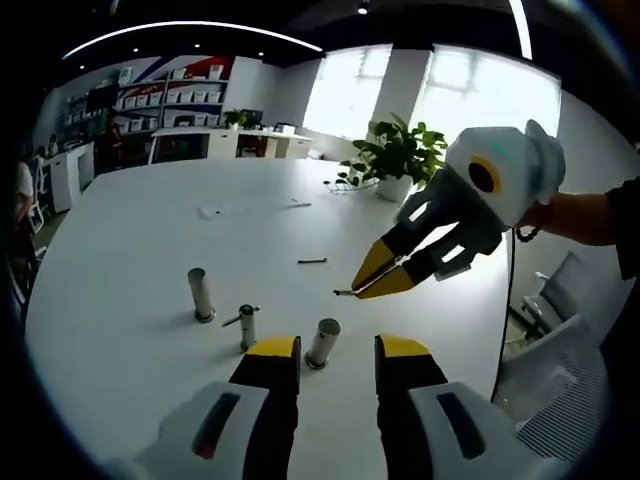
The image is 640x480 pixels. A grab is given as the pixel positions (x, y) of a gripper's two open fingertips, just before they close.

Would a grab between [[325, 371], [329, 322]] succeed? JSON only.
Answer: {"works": true}

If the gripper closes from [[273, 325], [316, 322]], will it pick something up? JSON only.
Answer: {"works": false, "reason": "slips"}

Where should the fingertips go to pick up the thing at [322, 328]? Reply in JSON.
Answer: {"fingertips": [[302, 336], [342, 352]]}

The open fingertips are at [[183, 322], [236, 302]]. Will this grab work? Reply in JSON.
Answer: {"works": false, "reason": "misses"}

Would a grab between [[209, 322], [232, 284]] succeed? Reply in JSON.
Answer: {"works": false, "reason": "misses"}

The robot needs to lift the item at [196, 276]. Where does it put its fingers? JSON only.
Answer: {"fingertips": [[183, 297], [218, 290]]}

